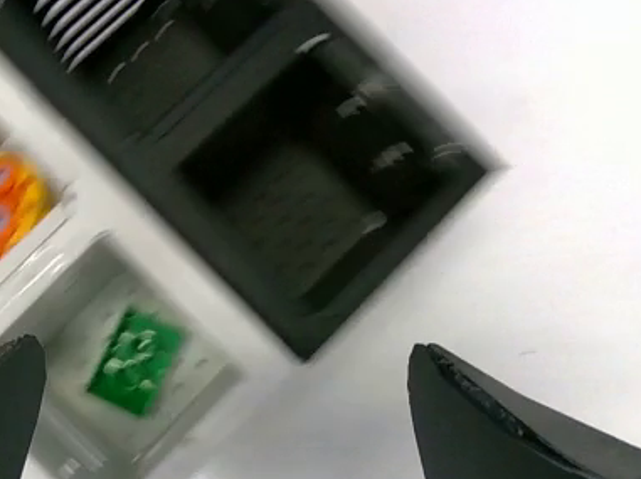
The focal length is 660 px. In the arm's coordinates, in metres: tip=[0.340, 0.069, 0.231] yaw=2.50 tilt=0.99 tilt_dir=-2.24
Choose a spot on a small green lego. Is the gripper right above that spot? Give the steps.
Small green lego: at (142, 348)
Where the gripper would land: (223, 353)
Offset right in the picture ≈ -0.040 m
Offset up in the picture ≈ 0.001 m
Picture right, in the arm's axes = (cos(yaw), sin(yaw)) = (cos(2.50), sin(2.50)) = (-0.801, 0.598)
Picture up, in the arm's axes = (-sin(yaw), cos(yaw)) = (-0.598, -0.801)
Move = offset right × picture right + offset up × picture up = -0.040 × (-0.801, 0.598) + 0.001 × (-0.598, -0.801) = (0.031, -0.025) m
Goal = tip + move = (0.340, 0.069) + (0.031, -0.025) = (0.371, 0.044) m
Distance to move = √(0.031² + (-0.025)²) = 0.040 m
Lined up (within 0.02 m)? 0.040 ≥ 0.02, so no
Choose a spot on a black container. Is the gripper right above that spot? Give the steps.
Black container: at (243, 111)
Where the gripper would land: (223, 353)
Offset right in the picture ≈ 0.006 m
Offset up in the picture ≈ 0.093 m
Picture right, in the arm's axes = (cos(yaw), sin(yaw)) = (cos(2.50), sin(2.50)) = (-0.801, 0.598)
Picture up, in the arm's axes = (-sin(yaw), cos(yaw)) = (-0.598, -0.801)
Move = offset right × picture right + offset up × picture up = 0.006 × (-0.801, 0.598) + 0.093 × (-0.598, -0.801) = (-0.060, -0.071) m
Goal = tip + move = (0.340, 0.069) + (-0.060, -0.071) = (0.280, -0.002) m
Distance to move = √((-0.060)² + (-0.071)²) = 0.093 m
Lined up (within 0.02 m)? 0.093 ≥ 0.02, so no
